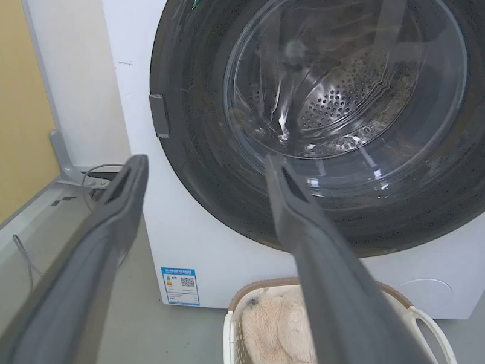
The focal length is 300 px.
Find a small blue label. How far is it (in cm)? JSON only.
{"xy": [180, 284], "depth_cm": 60.0}
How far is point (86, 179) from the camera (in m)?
1.142
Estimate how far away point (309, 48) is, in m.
0.404
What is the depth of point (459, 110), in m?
0.371
